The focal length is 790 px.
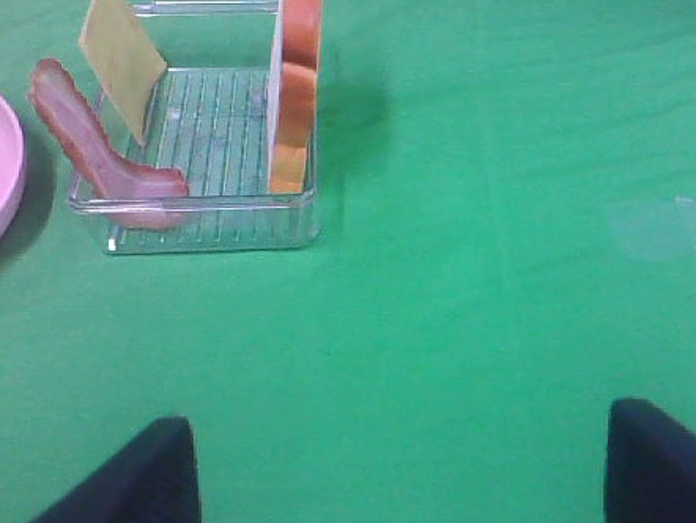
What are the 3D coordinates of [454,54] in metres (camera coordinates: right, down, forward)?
(0.079, -0.154, 0.582)

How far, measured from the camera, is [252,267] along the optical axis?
46.0cm

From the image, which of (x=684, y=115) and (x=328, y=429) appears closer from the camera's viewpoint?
(x=328, y=429)

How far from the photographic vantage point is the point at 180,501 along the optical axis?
11.0 centimetres

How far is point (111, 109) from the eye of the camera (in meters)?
0.527

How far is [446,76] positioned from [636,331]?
0.783ft

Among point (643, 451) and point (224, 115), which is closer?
point (643, 451)

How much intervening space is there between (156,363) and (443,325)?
0.154m

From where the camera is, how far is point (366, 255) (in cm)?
46.4

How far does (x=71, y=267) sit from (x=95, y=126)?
0.268ft

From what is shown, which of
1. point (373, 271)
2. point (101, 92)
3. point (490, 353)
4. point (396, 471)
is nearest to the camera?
point (396, 471)

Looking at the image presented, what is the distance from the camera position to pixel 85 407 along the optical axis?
405 mm

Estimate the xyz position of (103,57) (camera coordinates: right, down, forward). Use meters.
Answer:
(-0.148, -0.124, 0.488)

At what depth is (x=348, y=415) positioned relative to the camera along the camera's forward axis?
399 mm

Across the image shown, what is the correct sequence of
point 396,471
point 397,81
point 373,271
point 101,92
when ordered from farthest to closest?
point 397,81 > point 101,92 > point 373,271 > point 396,471

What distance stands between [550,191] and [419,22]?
195 mm

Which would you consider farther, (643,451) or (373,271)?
(373,271)

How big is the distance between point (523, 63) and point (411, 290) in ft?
0.743

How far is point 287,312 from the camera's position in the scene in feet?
1.441

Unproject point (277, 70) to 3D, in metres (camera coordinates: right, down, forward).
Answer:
(-0.039, -0.106, 0.440)

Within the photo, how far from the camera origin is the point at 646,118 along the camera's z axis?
21.09 inches

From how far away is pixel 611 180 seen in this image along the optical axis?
0.499 metres

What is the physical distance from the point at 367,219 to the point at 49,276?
185mm
